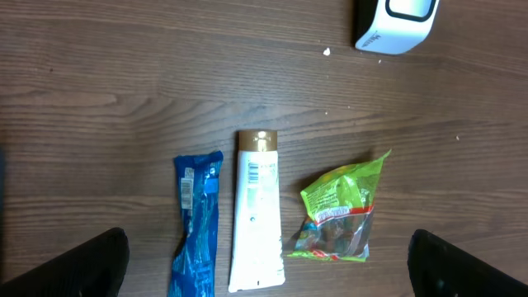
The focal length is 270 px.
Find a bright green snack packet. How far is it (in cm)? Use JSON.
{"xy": [338, 197], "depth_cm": 35.3}
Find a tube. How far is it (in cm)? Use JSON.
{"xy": [257, 264], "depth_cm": 34.8}
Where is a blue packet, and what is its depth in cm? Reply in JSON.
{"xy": [196, 167], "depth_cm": 32.4}
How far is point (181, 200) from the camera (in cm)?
32.1
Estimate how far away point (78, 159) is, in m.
0.316
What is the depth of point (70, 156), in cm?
31.5
